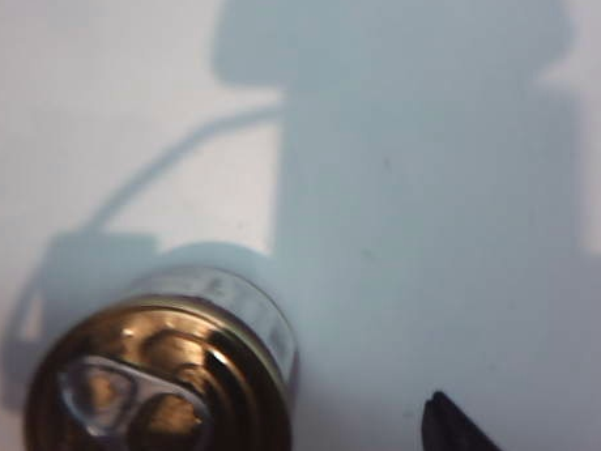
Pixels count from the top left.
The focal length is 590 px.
In the gripper's forward direction, the gap from the tips to the can at <161, 396> measures 1.6 cm.
In the left-right direction, the can at <161, 396> is displaced from the claw by 1.2 cm left.
